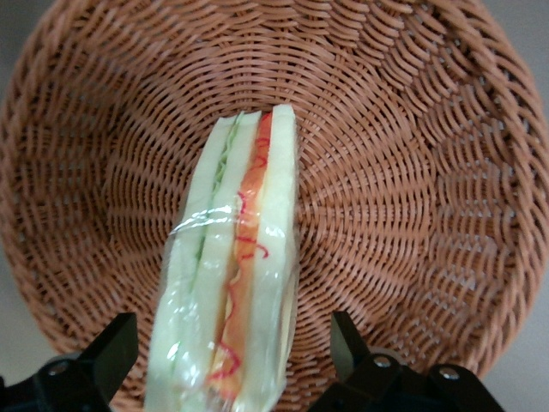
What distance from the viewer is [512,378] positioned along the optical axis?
23.1cm

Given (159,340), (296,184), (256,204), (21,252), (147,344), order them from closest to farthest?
(159,340) < (256,204) < (296,184) < (21,252) < (147,344)

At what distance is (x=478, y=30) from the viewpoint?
0.14 meters

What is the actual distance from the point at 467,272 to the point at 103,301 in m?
0.23

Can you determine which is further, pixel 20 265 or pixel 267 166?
pixel 20 265

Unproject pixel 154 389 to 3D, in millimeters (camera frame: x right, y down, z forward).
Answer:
(-44, 64, 119)

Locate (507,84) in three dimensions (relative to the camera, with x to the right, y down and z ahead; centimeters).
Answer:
(10.1, -5.5, 14.5)

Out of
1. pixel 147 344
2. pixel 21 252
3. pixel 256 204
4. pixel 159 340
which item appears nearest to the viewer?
pixel 159 340

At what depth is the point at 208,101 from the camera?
0.20 meters

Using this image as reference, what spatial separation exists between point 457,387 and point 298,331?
0.480 ft

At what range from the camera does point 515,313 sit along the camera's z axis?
0.541 feet

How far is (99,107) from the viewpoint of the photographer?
202 mm

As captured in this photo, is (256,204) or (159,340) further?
(256,204)

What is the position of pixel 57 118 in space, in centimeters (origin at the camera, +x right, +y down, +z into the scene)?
(-12.6, -5.2, 18.9)

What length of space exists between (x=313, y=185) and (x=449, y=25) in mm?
105

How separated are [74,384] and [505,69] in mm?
202

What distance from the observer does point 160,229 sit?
0.23m

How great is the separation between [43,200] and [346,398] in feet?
0.67

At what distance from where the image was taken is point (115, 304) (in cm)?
22.9

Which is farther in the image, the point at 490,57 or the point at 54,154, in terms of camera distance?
the point at 54,154

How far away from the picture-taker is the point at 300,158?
0.20 meters

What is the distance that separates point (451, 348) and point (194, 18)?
0.756ft

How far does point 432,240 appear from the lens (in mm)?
205
